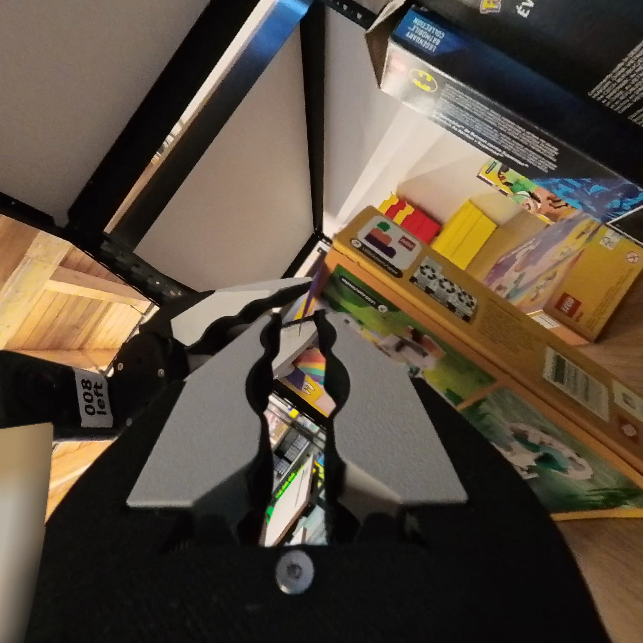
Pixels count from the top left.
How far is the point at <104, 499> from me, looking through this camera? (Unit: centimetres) 6 cm, roughly.
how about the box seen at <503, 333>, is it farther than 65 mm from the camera Yes.
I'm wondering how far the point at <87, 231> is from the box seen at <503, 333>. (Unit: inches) Roughly 22 in.
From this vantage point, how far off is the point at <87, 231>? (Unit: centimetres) It's roughly 48 cm from the lens.
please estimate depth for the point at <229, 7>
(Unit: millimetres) 501 mm from the camera.
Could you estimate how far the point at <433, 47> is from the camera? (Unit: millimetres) Close to 256 mm.
